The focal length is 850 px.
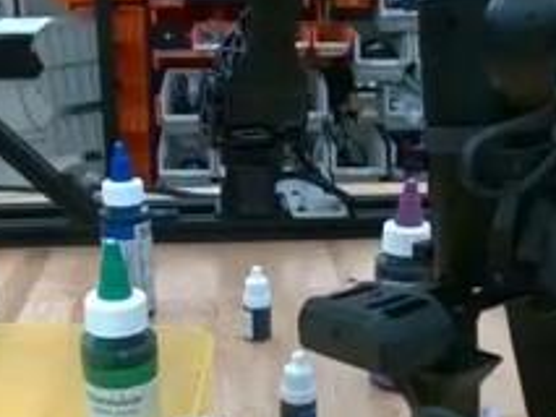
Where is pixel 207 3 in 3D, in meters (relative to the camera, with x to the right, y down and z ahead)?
(-0.205, -0.574, 2.451)

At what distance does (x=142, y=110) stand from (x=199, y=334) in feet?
7.37

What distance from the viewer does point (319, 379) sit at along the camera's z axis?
1.630ft

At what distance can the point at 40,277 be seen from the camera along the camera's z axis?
65.5cm

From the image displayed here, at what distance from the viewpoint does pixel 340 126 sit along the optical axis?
7.737ft

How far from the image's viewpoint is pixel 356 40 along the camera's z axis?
89.11 inches

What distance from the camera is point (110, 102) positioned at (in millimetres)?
2562

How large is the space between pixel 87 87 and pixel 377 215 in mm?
2142

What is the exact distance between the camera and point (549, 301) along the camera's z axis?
0.34 metres

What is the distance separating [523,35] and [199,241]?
489mm

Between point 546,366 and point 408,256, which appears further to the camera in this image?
point 408,256

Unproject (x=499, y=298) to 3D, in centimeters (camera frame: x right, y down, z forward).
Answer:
(8.7, 3.6, 33.6)

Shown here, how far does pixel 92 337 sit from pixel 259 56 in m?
0.36

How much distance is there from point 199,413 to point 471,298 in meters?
0.13

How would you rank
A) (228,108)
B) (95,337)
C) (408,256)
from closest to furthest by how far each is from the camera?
(95,337)
(408,256)
(228,108)

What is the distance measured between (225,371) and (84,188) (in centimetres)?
30.0

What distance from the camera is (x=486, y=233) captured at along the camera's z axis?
13.16 inches

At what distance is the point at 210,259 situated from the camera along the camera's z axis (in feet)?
2.29

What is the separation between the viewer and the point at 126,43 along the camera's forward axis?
256.1 cm

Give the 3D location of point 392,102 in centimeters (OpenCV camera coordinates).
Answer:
(29.8, -27.2, 227.8)

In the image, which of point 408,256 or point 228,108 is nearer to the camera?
point 408,256

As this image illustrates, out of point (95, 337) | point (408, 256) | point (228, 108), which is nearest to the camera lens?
point (95, 337)
